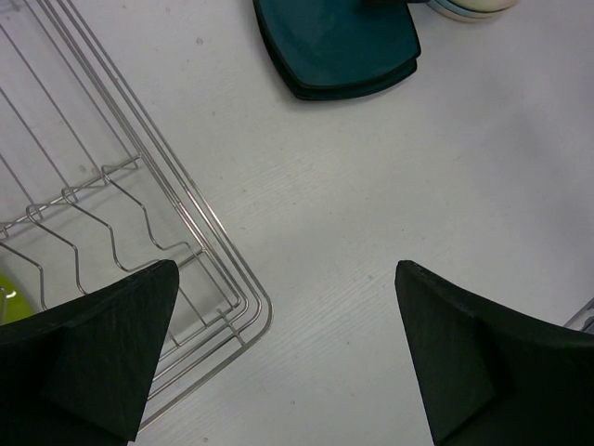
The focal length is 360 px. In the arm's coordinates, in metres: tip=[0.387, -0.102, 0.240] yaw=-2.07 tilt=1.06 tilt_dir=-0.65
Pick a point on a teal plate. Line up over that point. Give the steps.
Teal plate: pixel (339, 42)
Where the gripper would land: (232, 278)
Error right in the picture ≈ 0.107 m
Error up in the picture ≈ 0.264 m
Picture right, in the arm's axes = (cos(yaw), sin(yaw)) = (cos(-2.07), sin(-2.07)) = (-0.479, -0.878)
Picture up, in the arm's axes = (-sin(yaw), cos(yaw)) = (0.878, -0.479)
Move = error right × picture right + error up × picture up = 0.107 × (-0.479, -0.878) + 0.264 × (0.878, -0.479) = (0.181, -0.220) m
Target = tip + move = (0.387, -0.102) + (0.181, -0.220) = (0.568, -0.322) m
Length of the move = √(0.181² + (-0.220)²) = 0.285 m
Already lined up (within 0.02 m)? 0.285 ≥ 0.02, so no
